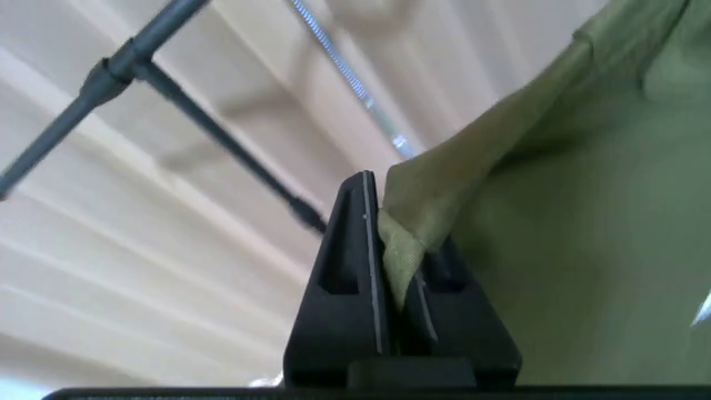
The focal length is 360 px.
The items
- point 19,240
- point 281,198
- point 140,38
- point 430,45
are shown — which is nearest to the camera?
point 140,38

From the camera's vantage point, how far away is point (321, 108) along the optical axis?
0.713 meters

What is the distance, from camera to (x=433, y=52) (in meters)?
0.671

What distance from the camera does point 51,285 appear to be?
91.6cm

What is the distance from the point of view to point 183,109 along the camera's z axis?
16.64 inches

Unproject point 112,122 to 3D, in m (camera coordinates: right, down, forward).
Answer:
(-0.422, -0.134, 0.638)

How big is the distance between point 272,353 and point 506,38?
3.980 feet

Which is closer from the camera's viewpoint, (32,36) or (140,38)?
(140,38)

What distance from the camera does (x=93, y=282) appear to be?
0.936 metres

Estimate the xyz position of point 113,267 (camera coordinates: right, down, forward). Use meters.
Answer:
(-0.600, 0.170, 0.911)

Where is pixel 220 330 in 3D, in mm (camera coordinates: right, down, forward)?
(-423, 418, 1163)

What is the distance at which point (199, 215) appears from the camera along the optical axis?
2.783 feet

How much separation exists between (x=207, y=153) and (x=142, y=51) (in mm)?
364

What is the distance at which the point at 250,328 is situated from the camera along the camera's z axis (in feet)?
3.866

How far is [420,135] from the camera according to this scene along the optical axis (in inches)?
28.86

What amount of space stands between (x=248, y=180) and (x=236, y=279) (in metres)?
0.352

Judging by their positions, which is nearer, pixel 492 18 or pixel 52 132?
pixel 52 132

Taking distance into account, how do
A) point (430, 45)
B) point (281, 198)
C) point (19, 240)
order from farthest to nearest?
point (19, 240) → point (430, 45) → point (281, 198)

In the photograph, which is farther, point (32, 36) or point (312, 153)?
point (312, 153)

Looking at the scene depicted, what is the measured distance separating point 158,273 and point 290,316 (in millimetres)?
411

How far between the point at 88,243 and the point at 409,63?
0.826 m

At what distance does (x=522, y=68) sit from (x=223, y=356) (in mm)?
1255

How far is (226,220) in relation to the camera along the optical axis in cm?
84.2
